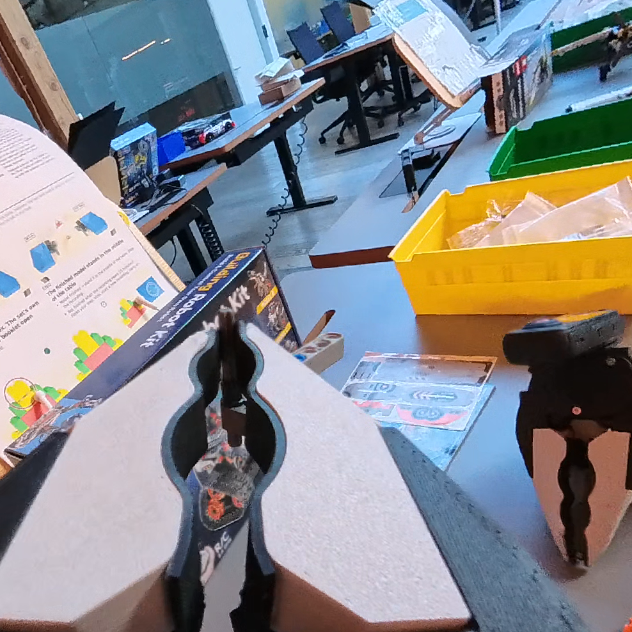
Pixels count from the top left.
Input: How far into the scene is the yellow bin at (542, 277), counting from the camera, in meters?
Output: 0.663
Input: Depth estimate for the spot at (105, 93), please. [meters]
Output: 4.968
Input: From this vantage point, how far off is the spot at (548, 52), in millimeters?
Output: 1561
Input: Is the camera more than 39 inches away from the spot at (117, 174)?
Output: Yep
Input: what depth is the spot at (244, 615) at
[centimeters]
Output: 41.6
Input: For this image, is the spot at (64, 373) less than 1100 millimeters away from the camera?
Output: Yep
